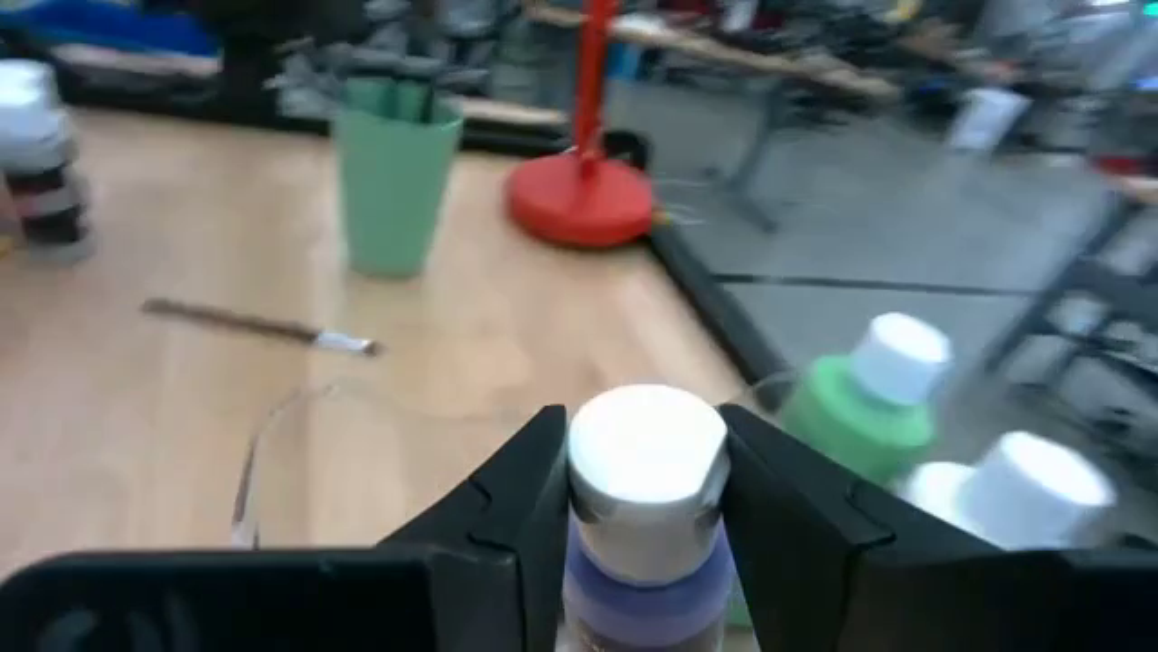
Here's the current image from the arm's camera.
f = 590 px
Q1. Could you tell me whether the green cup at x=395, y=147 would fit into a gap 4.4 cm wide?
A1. No.

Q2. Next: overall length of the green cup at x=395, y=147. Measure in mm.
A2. About 139 mm, I think.

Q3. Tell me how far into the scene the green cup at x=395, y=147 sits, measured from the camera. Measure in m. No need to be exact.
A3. 0.38 m.

